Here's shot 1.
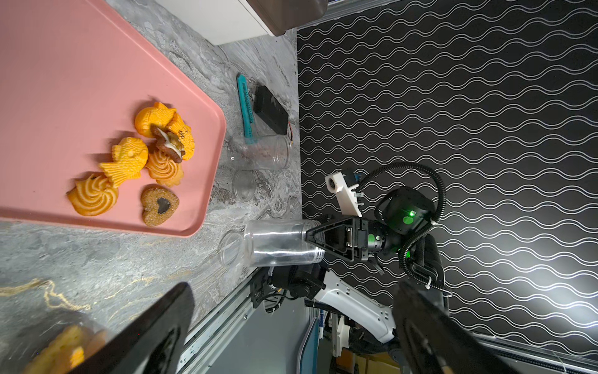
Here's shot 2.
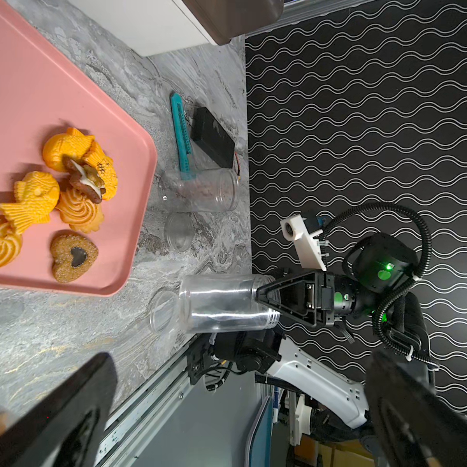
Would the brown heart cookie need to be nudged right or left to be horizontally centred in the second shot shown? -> right
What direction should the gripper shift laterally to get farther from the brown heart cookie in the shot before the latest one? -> right
